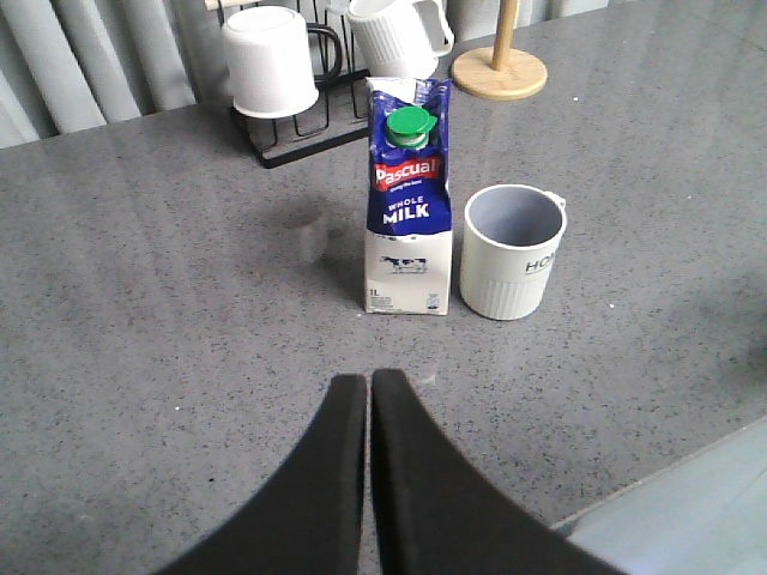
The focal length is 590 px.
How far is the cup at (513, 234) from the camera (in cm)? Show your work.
True size ≈ 11.9 cm
Endpoints: (507, 319), (518, 185)
Size in pixels = √((518 − 507)² + (319 − 185)²) = 134 px
Depth = focal length × true size / size in pixels = 590 × 11.9 / 134 = 52.4 cm
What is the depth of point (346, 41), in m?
0.763
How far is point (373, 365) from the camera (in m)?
0.505
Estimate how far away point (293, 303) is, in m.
0.554
